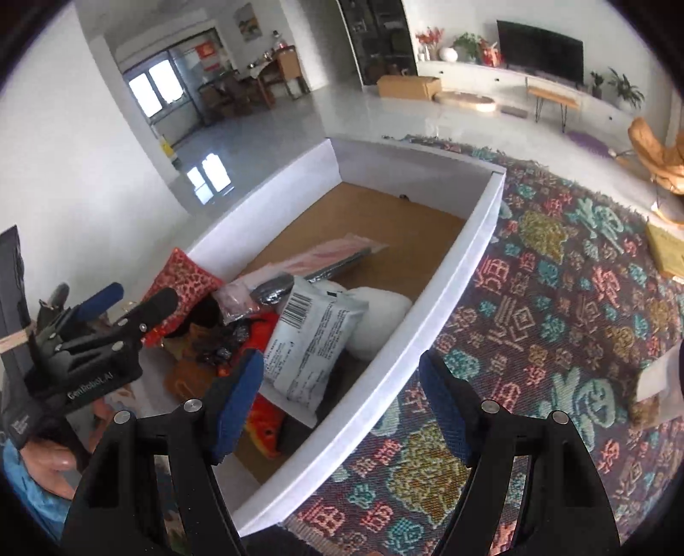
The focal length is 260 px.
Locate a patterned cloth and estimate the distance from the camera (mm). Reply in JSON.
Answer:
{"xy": [556, 324], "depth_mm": 232}

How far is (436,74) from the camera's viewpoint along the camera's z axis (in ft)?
6.58

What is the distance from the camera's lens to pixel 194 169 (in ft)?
8.01

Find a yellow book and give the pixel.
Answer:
(667,252)

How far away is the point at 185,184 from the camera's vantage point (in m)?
2.28

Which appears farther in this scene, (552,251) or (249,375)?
(552,251)

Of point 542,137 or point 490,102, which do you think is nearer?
point 542,137

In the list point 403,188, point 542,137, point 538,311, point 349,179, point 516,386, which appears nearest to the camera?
point 516,386

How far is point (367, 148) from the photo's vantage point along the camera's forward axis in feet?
1.32

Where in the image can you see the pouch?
(181, 278)

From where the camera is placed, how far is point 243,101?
326.8 cm

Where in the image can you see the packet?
[311, 337]

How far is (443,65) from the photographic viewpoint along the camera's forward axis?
187.3cm

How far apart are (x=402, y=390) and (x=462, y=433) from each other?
196mm

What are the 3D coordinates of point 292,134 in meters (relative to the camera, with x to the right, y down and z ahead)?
(-0.459, -1.447, 2.262)

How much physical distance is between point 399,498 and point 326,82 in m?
4.46

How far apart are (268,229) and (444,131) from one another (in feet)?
5.98

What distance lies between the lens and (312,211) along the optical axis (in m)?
0.45

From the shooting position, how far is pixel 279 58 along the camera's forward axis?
267.3 cm

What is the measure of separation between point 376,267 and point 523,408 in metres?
0.25

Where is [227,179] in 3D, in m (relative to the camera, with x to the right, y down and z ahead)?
(-0.941, -0.869, 1.977)
